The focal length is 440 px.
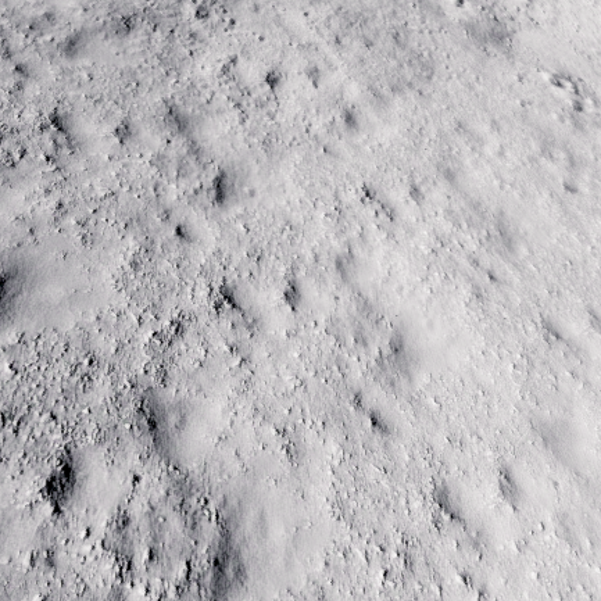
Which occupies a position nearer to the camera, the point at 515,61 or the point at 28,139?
the point at 28,139

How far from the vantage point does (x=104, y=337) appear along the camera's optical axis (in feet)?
18.1

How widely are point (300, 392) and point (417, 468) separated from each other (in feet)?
6.30

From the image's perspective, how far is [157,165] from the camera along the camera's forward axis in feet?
24.6

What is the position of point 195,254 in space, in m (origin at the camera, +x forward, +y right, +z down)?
(6.83, -1.67, -0.71)

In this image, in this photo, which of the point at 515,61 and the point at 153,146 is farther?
the point at 515,61

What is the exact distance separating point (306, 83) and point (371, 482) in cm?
892

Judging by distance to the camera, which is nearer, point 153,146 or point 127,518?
point 127,518

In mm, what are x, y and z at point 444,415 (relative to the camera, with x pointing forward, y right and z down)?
(6883, 2133, 1748)

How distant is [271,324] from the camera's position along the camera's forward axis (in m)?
6.67

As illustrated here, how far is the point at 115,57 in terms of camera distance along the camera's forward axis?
8557 millimetres

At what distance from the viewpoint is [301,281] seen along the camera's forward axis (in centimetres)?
736

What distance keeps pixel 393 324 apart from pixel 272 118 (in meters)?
5.10

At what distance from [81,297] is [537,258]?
28.3 feet

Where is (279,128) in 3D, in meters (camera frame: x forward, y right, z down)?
(9.39, -0.48, -3.57)

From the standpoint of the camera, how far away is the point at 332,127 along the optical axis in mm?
10113

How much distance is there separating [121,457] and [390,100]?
10.3 metres

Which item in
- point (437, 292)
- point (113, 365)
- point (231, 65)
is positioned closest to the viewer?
point (113, 365)

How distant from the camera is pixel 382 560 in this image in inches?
213

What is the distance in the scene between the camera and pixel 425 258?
8676 millimetres

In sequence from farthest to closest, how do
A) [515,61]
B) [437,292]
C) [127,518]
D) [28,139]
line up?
[515,61] → [437,292] → [28,139] → [127,518]

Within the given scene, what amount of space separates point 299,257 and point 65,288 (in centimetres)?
371

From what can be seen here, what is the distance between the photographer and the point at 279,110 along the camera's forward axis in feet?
31.9
